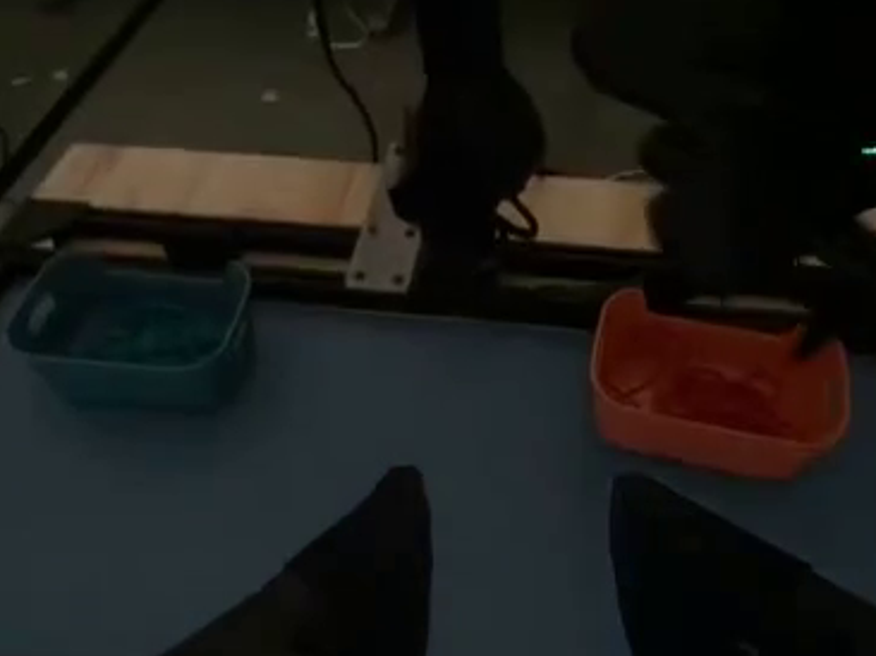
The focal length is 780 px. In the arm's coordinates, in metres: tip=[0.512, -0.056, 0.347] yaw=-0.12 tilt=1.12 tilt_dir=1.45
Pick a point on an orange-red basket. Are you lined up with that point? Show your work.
Orange-red basket: pixel (716, 439)
Where the gripper would land if it went straight down: below the picture
Offset right in the picture ≈ 0.148 m
Offset up in the picture ≈ 0.240 m
Picture right, in the arm's axes = (cos(yaw), sin(yaw)) = (cos(-0.12), sin(-0.12)) = (0.993, -0.120)
Picture up, in the arm's axes = (-sin(yaw), cos(yaw)) = (0.120, 0.993)
Move = offset right × picture right + offset up × picture up = 0.148 × (0.993, -0.120) + 0.240 × (0.120, 0.993) = (0.176, 0.221) m
New position = tip + move = (0.512, -0.056) + (0.176, 0.221) = (0.688, 0.165) m
Length of the move = √(0.176² + 0.221²) = 0.283 m
Lined up (within 0.02 m)? 0.283 ≥ 0.02, so no
